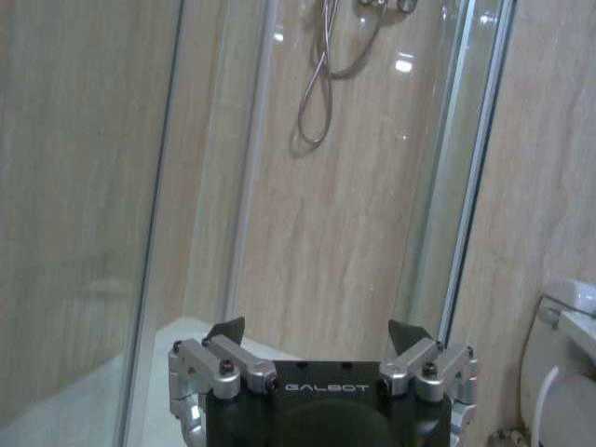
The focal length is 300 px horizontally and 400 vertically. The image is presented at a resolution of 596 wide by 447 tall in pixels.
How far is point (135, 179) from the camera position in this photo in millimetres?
363

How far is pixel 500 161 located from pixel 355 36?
61.2 centimetres

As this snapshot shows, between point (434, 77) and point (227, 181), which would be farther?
point (434, 77)

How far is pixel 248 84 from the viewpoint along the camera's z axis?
37.7 cm

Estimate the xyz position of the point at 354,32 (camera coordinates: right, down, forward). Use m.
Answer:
(0.185, -0.531, 1.106)

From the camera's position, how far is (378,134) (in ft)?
3.618

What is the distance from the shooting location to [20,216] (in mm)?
386

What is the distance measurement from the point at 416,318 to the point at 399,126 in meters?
0.525

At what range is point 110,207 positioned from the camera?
368mm

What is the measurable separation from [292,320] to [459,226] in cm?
66.3

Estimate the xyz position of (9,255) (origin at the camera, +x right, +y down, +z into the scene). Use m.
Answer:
(-0.381, 0.029, 0.391)

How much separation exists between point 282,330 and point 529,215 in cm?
92.6

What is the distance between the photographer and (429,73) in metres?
1.083

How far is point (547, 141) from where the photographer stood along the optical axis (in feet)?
3.413

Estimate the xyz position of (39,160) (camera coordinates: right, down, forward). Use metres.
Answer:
(-0.333, -0.062, 0.380)

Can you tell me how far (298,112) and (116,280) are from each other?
2.859 feet

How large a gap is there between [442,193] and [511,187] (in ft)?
0.834

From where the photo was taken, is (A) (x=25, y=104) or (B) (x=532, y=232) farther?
(B) (x=532, y=232)

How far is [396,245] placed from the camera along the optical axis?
3.606 ft

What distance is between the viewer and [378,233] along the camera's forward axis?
1.106 meters
